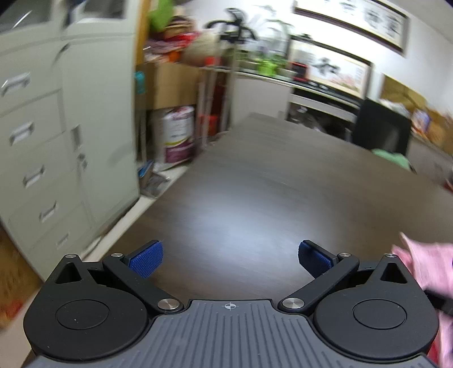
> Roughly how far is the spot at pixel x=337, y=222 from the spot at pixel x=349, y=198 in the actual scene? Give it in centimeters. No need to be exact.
~7 cm
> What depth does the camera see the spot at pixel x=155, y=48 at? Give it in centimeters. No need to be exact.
142 cm or so.
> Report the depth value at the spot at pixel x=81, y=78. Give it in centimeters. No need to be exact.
That's 59 cm.
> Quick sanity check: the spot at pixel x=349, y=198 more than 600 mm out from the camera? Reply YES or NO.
NO
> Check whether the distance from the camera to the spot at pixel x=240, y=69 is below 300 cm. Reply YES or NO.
YES
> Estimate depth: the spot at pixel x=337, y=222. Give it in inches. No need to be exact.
Roughly 9 in.
